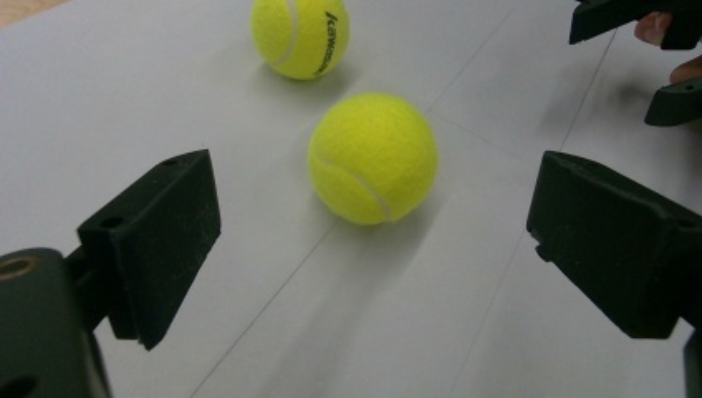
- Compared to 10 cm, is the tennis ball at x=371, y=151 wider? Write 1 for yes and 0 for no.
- 0
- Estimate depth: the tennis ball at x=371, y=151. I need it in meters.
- About 0.16 m from the camera.
